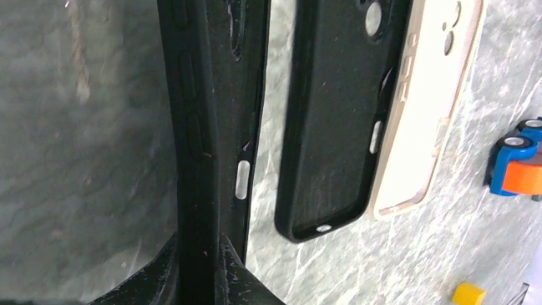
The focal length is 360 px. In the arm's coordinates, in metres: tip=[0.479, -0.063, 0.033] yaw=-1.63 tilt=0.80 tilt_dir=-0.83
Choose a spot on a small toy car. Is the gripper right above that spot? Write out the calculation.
Small toy car: at (533, 160)
Going straight down, the gripper lands at: (180, 225)
Error right in the picture ≈ 0.369 m
Error up in the picture ≈ -0.013 m, ignoring height (the point only appears above the landing spot because of the viewpoint)
Picture right, in the arm's axes = (cos(yaw), sin(yaw)) = (cos(-1.63), sin(-1.63)) = (-0.059, -0.998)
Picture up, in the arm's axes = (-sin(yaw), cos(yaw)) = (0.998, -0.059)
Move = error right × picture right + error up × picture up = 0.369 × (-0.059, -0.998) + (-0.013) × (0.998, -0.059) = (-0.035, -0.367) m
Goal = tip + move = (0.479, -0.063) + (-0.035, -0.367) = (0.444, -0.430) m
Length of the move = √((-0.035)² + (-0.367)²) = 0.369 m
Lined up (within 0.02 m)? 0.369 ≥ 0.02, so no
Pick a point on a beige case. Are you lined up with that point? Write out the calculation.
Beige case: at (444, 14)
Going straight down, the gripper lands at: (180, 225)
Error right in the picture ≈ 0.188 m
Error up in the picture ≈ 0.101 m
Picture right, in the arm's axes = (cos(yaw), sin(yaw)) = (cos(-1.63), sin(-1.63)) = (-0.059, -0.998)
Picture up, in the arm's axes = (-sin(yaw), cos(yaw)) = (0.998, -0.059)
Move = error right × picture right + error up × picture up = 0.188 × (-0.059, -0.998) + 0.101 × (0.998, -0.059) = (0.090, -0.194) m
Goal = tip + move = (0.479, -0.063) + (0.090, -0.194) = (0.569, -0.257) m
Length of the move = √(0.090² + (-0.194)²) = 0.214 m
Lined up (within 0.02 m)? 0.214 ≥ 0.02, so no
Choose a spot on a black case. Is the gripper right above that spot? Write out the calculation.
Black case: at (346, 62)
Going straight down, the gripper lands at: (180, 225)
Error right in the picture ≈ 0.096 m
Error up in the picture ≈ 0.071 m
Picture right, in the arm's axes = (cos(yaw), sin(yaw)) = (cos(-1.63), sin(-1.63)) = (-0.059, -0.998)
Picture up, in the arm's axes = (-sin(yaw), cos(yaw)) = (0.998, -0.059)
Move = error right × picture right + error up × picture up = 0.096 × (-0.059, -0.998) + 0.071 × (0.998, -0.059) = (0.065, -0.100) m
Goal = tip + move = (0.479, -0.063) + (0.065, -0.100) = (0.544, -0.163) m
Length of the move = √(0.065² + (-0.100)²) = 0.119 m
Lined up (within 0.02 m)? 0.119 ≥ 0.02, so no
